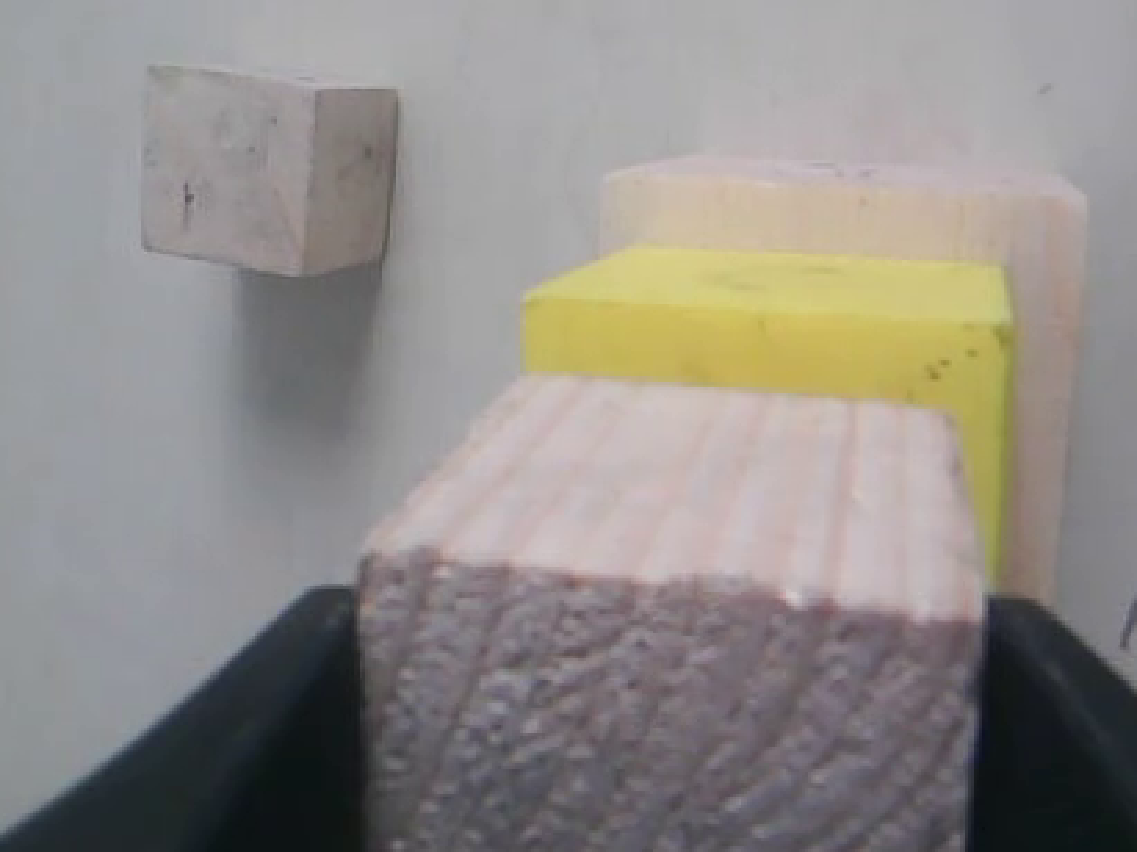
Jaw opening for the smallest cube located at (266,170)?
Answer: I'd say 5.4 cm.
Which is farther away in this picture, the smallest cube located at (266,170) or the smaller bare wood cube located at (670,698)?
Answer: I'd go with the smallest cube.
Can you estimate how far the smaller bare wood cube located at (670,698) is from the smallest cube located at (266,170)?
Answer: 20.9 cm
